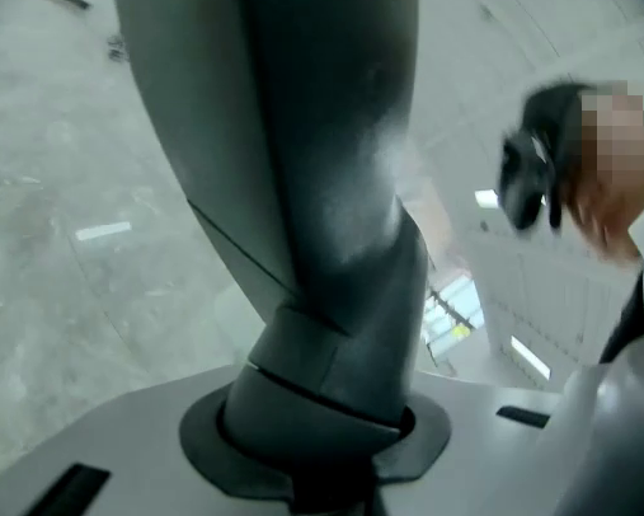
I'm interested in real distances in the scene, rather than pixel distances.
Pixel (153, 153) is how far from pixel (451, 177)? 14.5 ft
Could you figure out which of pixel (454, 145) and pixel (452, 211) is farther away? pixel (452, 211)
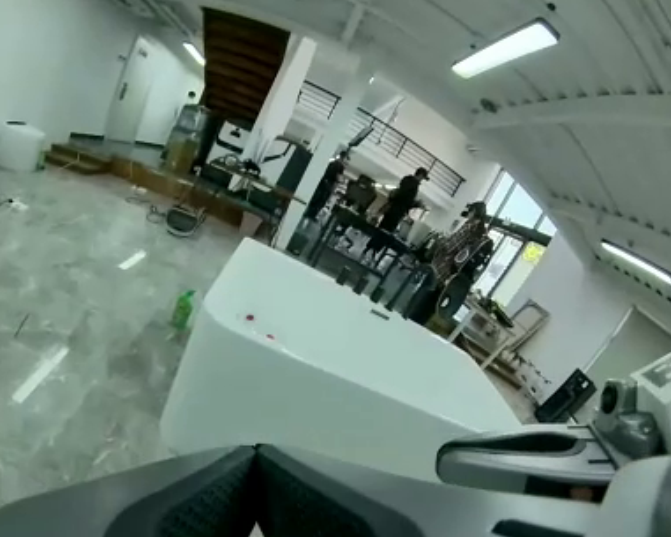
Pixel (27, 393) is how far from pixel (448, 435)? 4.6 ft
Could you figure out which of pixel (203, 141) and pixel (421, 379) is farther away? pixel (203, 141)
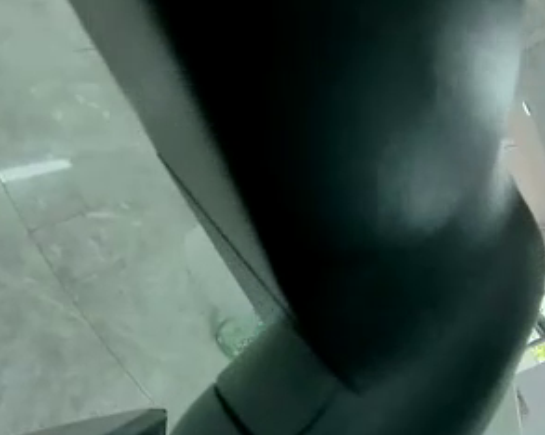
Pixel (28, 354) is how far from pixel (54, 171)? 1.2 ft
Could you figure out which of pixel (12, 227) and pixel (62, 168) is farther away? pixel (62, 168)
